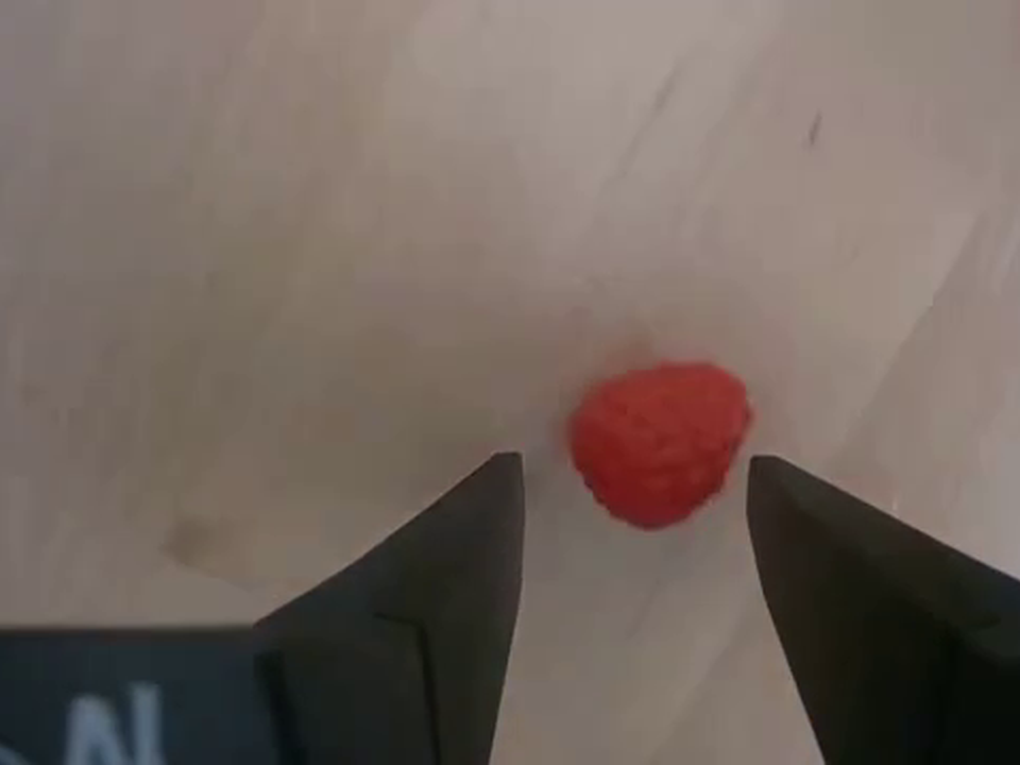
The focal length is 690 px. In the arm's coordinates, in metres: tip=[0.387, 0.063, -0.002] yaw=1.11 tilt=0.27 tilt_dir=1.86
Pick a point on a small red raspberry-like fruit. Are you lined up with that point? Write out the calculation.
Small red raspberry-like fruit: pixel (664, 445)
Where the gripper would land: (625, 496)
Gap right in the image ≈ 0.004 m
Gap up in the image ≈ 0.011 m
Image right, in the arm's axes = (cos(yaw), sin(yaw)) = (cos(1.11), sin(1.11)) = (0.445, 0.896)
Image up, in the arm's axes = (-sin(yaw), cos(yaw)) = (-0.896, 0.445)
Move = gap right · image right + gap up · image up = 0.004 · (0.445, 0.896) + 0.011 · (-0.896, 0.445) = (-0.008, 0.008) m
Goal = tip + move = (0.387, 0.063) + (-0.008, 0.008) = (0.379, 0.071) m
Distance to move = √((-0.008)² + 0.008²) = 0.011 m
Lined up (within 0.02 m)? 0.011 < 0.02, so yes
